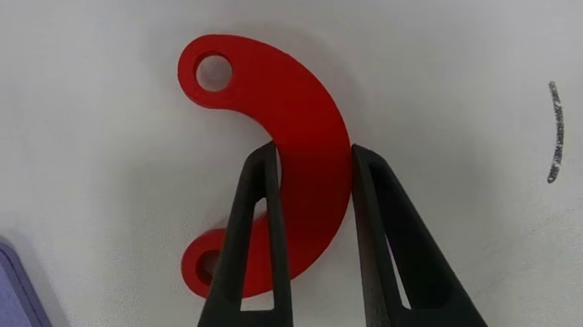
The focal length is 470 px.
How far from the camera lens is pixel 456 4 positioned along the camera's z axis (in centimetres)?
13.0

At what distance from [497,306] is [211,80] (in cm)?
10.0

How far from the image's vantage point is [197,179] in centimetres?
13.1

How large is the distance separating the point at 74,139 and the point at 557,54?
13.5 centimetres

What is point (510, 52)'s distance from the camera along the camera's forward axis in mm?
129

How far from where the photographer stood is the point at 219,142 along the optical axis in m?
0.13

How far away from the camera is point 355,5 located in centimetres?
13.1

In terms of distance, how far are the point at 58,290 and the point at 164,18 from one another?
3.27 inches

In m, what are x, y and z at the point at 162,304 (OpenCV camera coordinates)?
(-0.036, 0.040, 0.131)

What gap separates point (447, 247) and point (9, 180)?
124 mm

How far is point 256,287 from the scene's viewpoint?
12.3cm

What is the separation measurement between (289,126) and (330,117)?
0.01 metres

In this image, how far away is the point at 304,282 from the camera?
0.13m

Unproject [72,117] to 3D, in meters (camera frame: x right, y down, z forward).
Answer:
(-0.062, -0.013, 0.132)

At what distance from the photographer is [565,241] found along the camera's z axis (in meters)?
0.13

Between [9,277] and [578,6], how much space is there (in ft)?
0.56

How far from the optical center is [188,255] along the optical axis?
0.12m

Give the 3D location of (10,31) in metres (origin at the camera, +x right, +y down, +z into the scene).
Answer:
(-0.080, -0.038, 0.133)
